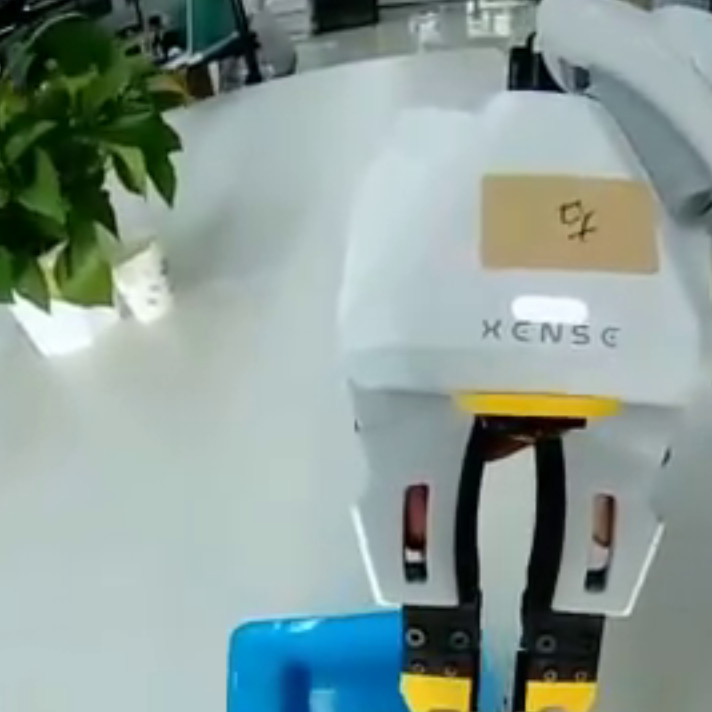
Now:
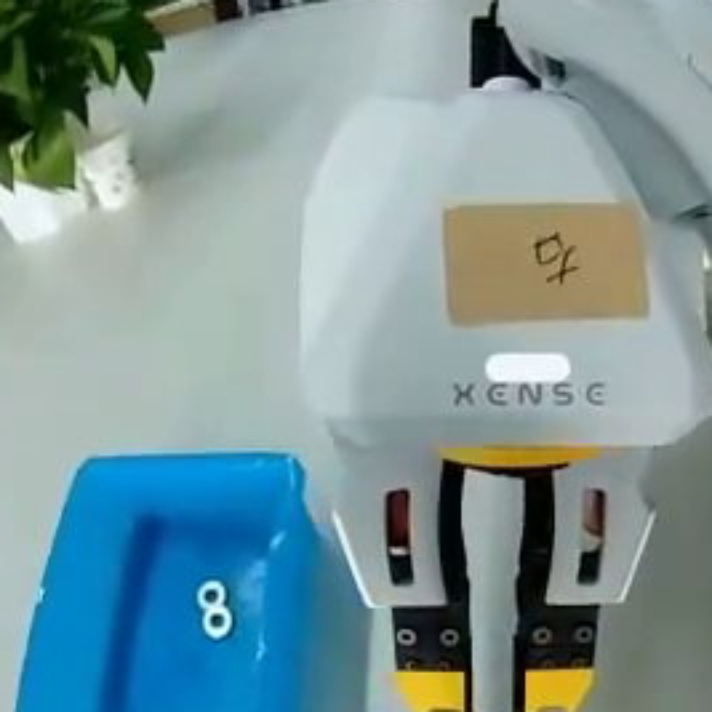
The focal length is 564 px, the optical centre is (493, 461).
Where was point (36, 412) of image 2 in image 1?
[124, 552]
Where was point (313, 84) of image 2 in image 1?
[322, 171]
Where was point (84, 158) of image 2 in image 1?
[118, 273]
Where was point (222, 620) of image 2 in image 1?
out of view
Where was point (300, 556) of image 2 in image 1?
hidden
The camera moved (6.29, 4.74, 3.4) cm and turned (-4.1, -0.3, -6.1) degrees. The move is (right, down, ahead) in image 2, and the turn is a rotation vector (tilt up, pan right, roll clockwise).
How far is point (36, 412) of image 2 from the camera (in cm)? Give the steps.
Match in image 1: (124, 552)
Lens distortion: too large to triangulate
Depth ~ 30.1 cm
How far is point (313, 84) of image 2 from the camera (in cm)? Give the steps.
Match in image 1: (322, 171)
Lens distortion: too large to triangulate
Depth ~ 63.3 cm
